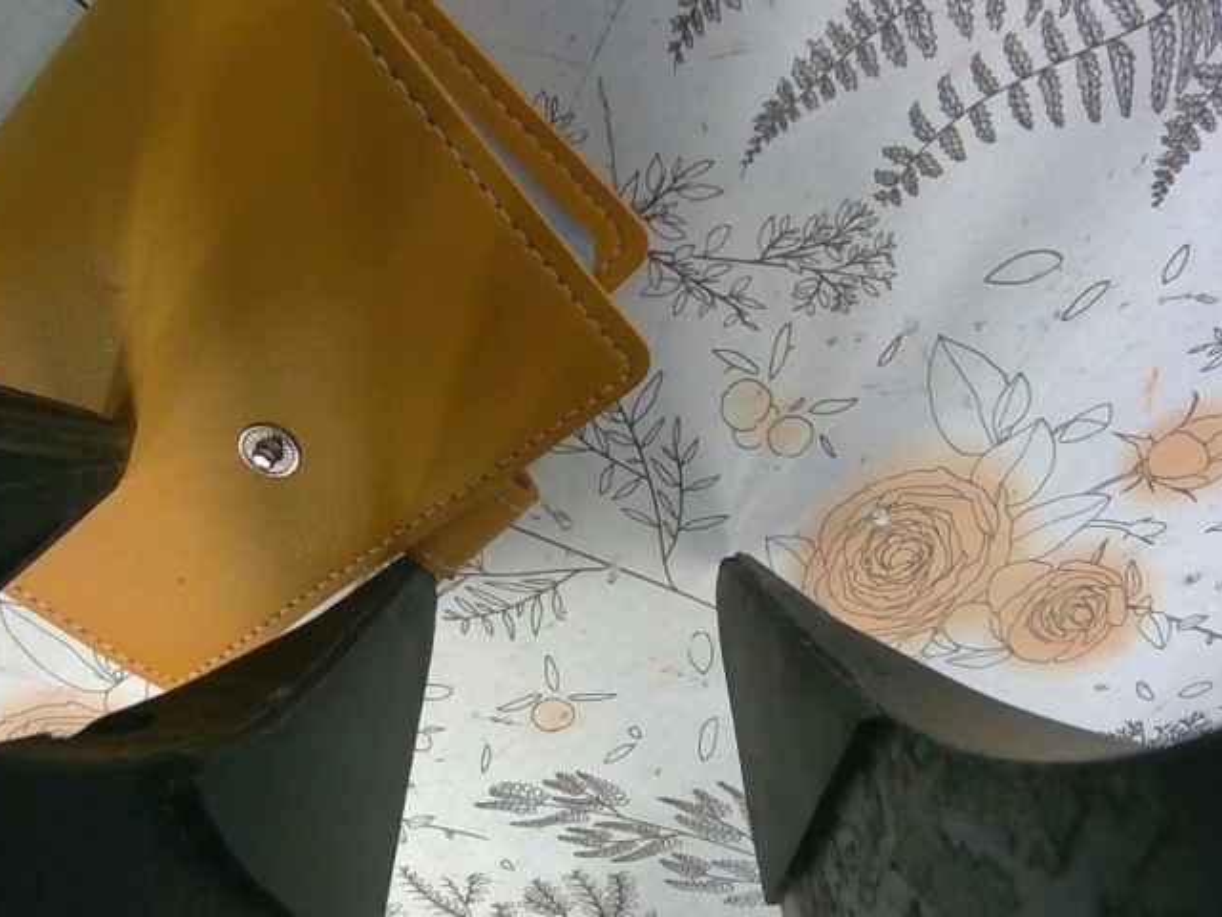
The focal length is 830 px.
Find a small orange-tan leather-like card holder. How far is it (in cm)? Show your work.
Position in the image: (275, 247)
Edge pixels: (24, 97), (472, 554)
Span in pixels = √((472 - 24)² + (554 - 97)²) = 640 px
True span ≈ 8.4 cm
Depth = focal length · true span / span in pixels = 830 · 8.4 / 640 = 10.9 cm
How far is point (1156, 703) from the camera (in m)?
0.184
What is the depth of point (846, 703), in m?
0.081
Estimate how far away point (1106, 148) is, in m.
0.125
